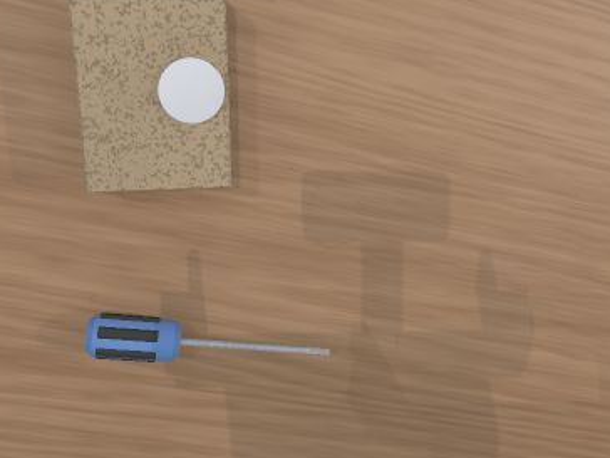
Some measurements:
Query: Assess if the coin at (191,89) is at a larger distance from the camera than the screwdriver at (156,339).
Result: no
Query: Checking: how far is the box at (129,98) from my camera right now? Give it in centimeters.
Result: 25.7cm
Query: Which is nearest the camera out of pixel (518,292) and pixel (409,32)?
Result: pixel (409,32)
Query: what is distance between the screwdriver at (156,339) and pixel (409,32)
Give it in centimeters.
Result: 17.3cm
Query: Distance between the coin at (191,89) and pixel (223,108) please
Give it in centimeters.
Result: 1.4cm
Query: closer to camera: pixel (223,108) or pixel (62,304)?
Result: pixel (223,108)
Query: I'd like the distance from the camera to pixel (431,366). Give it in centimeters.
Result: 34.9cm
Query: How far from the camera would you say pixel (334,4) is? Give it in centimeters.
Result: 28.1cm
